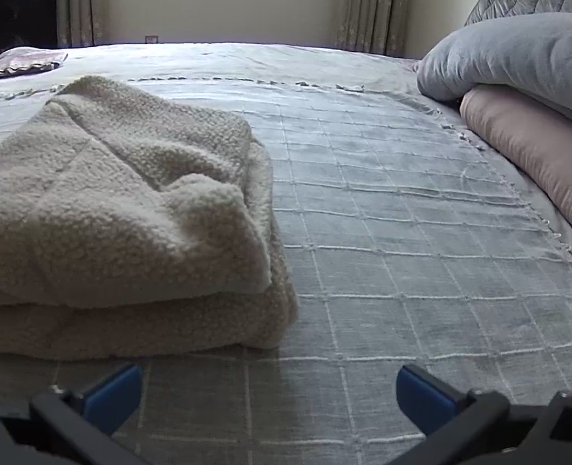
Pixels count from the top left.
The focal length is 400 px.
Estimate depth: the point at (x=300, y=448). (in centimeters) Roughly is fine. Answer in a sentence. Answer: From where the picture was taken, the point at (x=300, y=448) is about 23 cm away.
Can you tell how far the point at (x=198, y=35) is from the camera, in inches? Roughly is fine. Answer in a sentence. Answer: The depth of the point at (x=198, y=35) is 92 in.
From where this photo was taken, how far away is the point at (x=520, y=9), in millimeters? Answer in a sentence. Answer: The z-distance from the camera to the point at (x=520, y=9) is 1226 mm.
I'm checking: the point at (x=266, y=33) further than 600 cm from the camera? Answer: no
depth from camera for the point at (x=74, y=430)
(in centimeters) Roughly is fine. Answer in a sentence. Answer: The point at (x=74, y=430) has a depth from the camera of 6 cm.
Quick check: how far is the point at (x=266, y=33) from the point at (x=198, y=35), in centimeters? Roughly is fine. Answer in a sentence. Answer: The distance separating the point at (x=266, y=33) and the point at (x=198, y=35) is roughly 44 cm.
